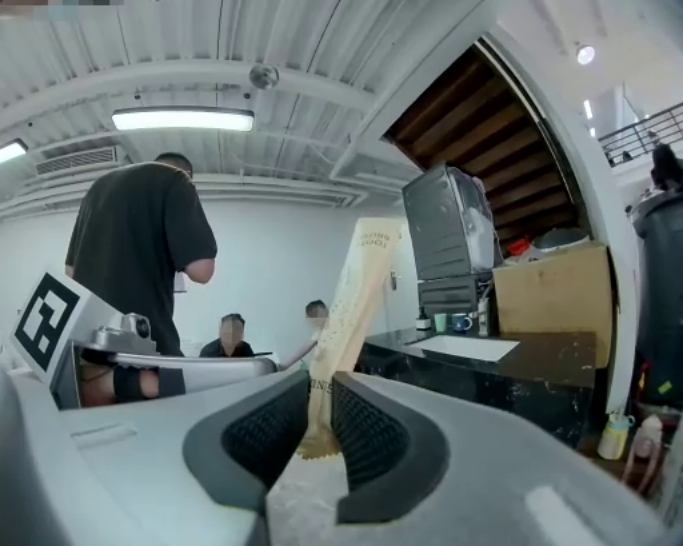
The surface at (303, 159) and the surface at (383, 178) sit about 1.06 m from each other.
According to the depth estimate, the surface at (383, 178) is 2.51 m from the camera.
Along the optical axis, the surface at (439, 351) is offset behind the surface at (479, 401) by 0.30 m.
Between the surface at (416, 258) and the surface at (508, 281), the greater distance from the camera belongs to the surface at (416, 258).
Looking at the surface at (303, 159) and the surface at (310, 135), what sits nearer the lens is the surface at (310, 135).
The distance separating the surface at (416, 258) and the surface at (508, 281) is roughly 0.84 m.
